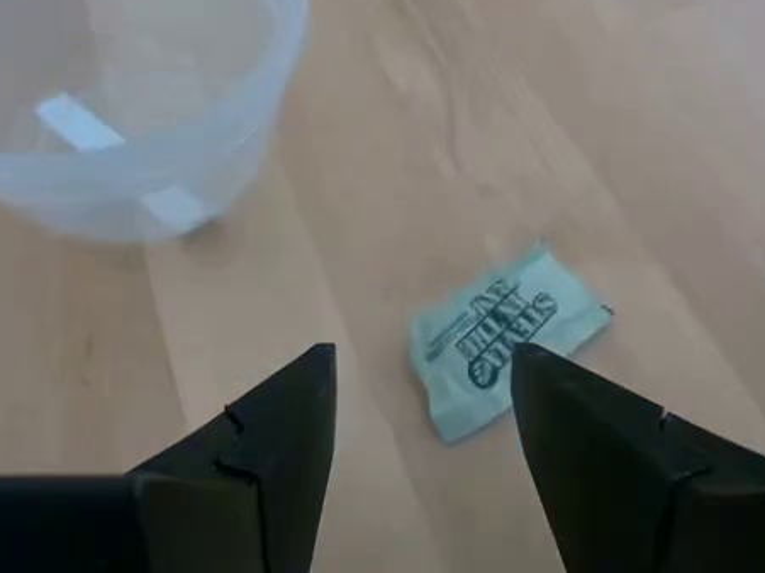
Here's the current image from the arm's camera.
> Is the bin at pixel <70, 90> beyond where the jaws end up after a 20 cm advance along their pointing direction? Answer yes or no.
no
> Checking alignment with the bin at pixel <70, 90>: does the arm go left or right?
left
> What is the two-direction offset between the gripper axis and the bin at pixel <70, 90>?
left by 11.1 cm / up by 4.8 cm
